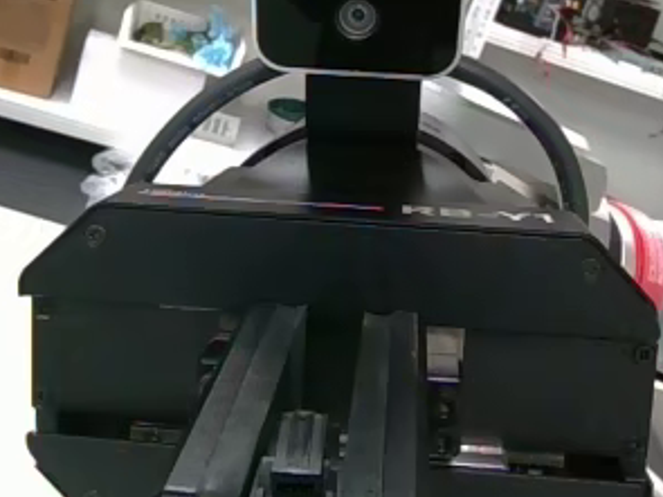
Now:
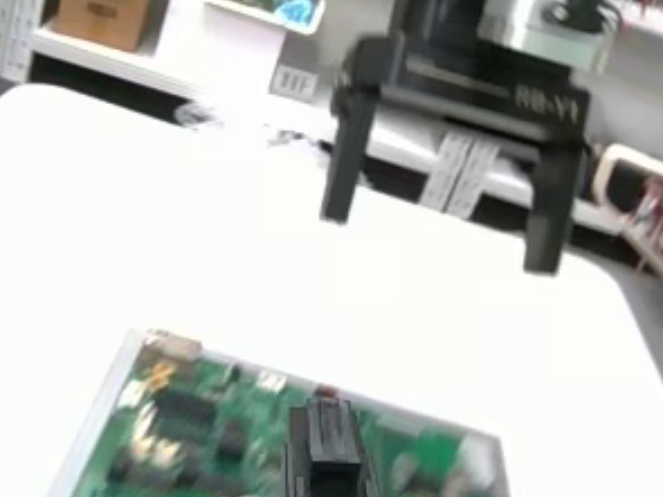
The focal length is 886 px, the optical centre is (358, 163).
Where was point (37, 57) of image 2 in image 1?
out of view
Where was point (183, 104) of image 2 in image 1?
[101, 151]
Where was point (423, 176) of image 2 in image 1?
hidden
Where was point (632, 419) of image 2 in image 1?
out of view
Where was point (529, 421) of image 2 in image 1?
out of view
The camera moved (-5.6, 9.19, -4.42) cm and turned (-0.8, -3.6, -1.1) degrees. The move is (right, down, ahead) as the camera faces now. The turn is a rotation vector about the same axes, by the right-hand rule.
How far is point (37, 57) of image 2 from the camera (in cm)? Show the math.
Same point in image 1: out of view, so can't triangulate
Depth by eye: about 262.5 cm
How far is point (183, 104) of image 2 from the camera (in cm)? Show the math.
Same point in image 1: (101, 151)
Lens distortion: small
With the camera's turn undone = (101, 151) rotated by (0.8, 3.6, 1.1) degrees = (161, 135)
Shift in y = 135 - 104 = 31 px
Pixels from centre = 135 - 163 = -28 px
Depth = (focal length * move down - pixels from centre * move ahead) / shift = (886 * 9.19 - (-28) * (-4.42)) / 31 = (8142.34 - 123.76) / 31 = 8018.58 / 31 = 258.7 cm
